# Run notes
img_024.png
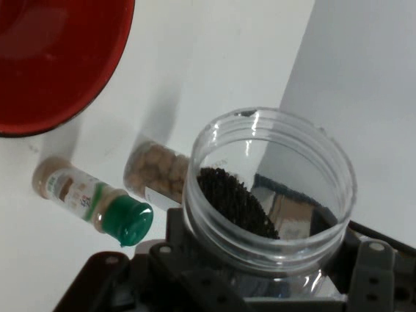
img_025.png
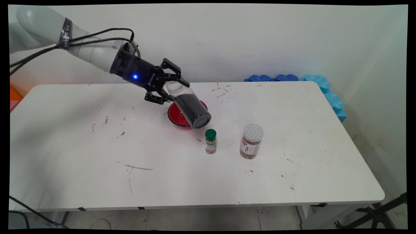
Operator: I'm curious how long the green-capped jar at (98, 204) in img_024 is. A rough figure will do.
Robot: From one end to the other, the green-capped jar at (98, 204) in img_024 is roughly 107 mm.
